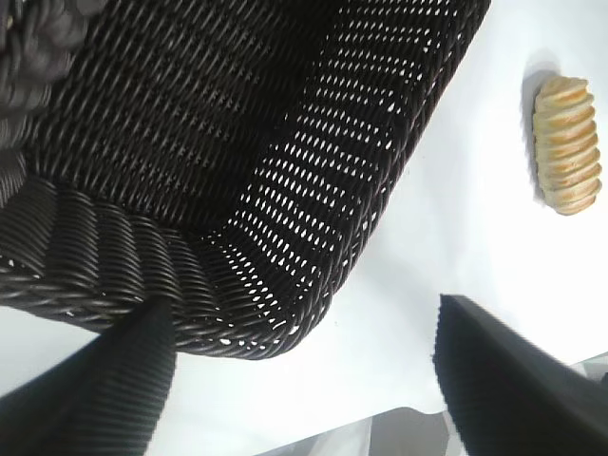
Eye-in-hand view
Euclidean the surface at column 241, row 60–the surface at column 459, row 312 - 28.2 centimeters.
Euclidean distance the surface at column 34, row 411 to the surface at column 390, row 307 - 43.8 centimeters.
farther one between the surface at column 229, row 160 and the surface at column 34, row 411 - The surface at column 229, row 160.
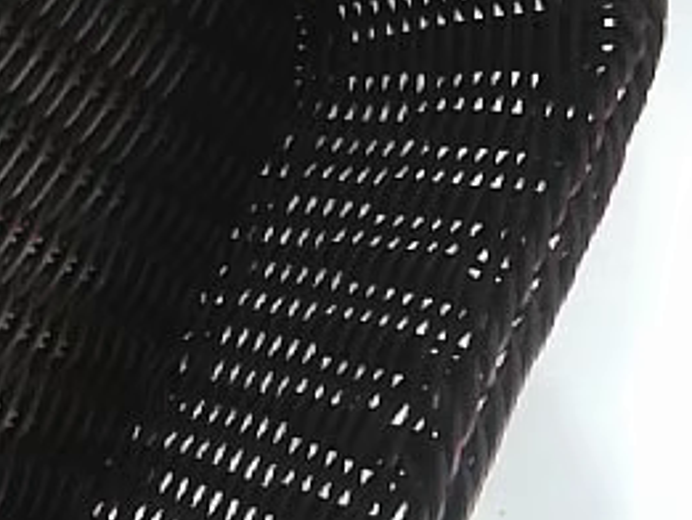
Euclidean the surface at column 117, row 189–the surface at column 133, row 444 - 6.9 centimeters.
Euclidean distance the surface at column 603, row 449 to the surface at column 165, row 250 - 18.8 centimeters.
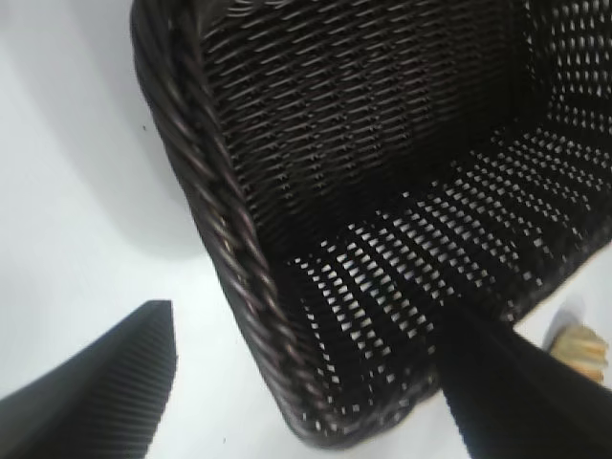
Euclidean the surface at column 476, row 383–the surface at column 46, row 160 - 17.9 centimeters.
Euclidean distance the surface at column 548, row 432 to the surface at column 234, row 147 - 18.1 centimeters.
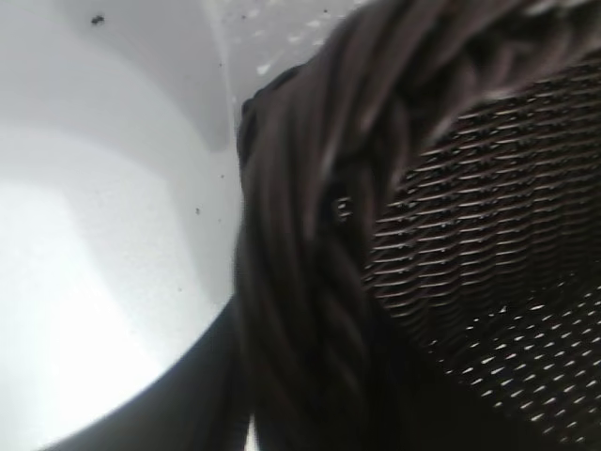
Euclidean the surface at column 452, row 389–the surface at column 60, row 162 - 13.9 centimeters.
Euclidean distance the surface at column 122, row 176 to the surface at column 122, row 150 - 0.9 centimeters.
